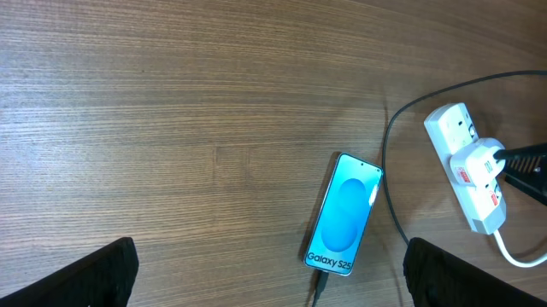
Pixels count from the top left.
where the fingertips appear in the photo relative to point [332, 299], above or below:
above
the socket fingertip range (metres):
0.38
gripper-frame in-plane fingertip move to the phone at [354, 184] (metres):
right by 0.10, down by 0.12
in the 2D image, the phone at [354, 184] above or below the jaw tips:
above
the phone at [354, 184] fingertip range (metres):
0.28
